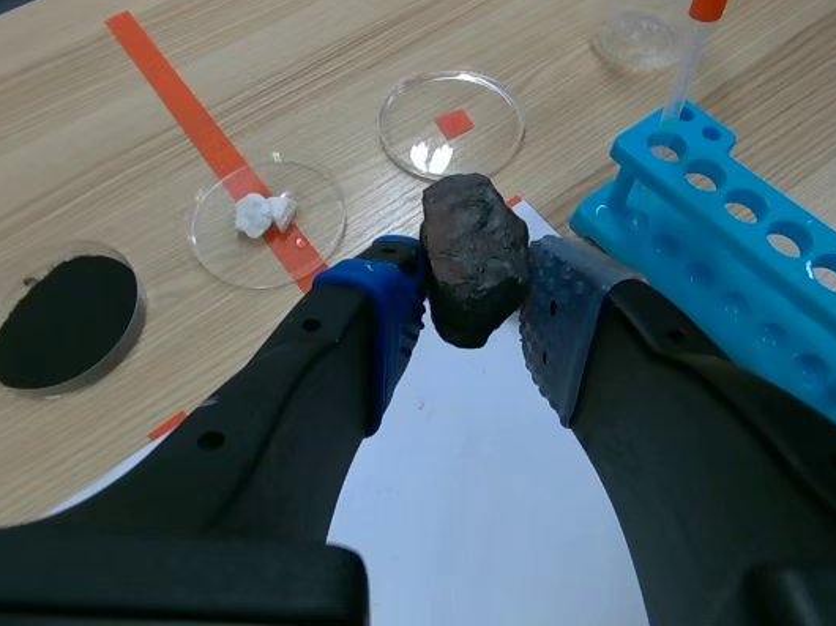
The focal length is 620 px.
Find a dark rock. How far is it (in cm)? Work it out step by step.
Pixel: (473, 256)
Edge pixels: (465, 175), (489, 335)
Span in pixels = √((489 - 465)² + (335 - 175)²) = 162 px
Physical span ≈ 4.0 cm
Distance = focal length · physical span / span in pixels = 620 · 4.0 / 162 = 15.3 cm
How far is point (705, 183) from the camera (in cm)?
34.3
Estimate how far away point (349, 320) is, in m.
0.107
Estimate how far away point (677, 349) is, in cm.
9.7
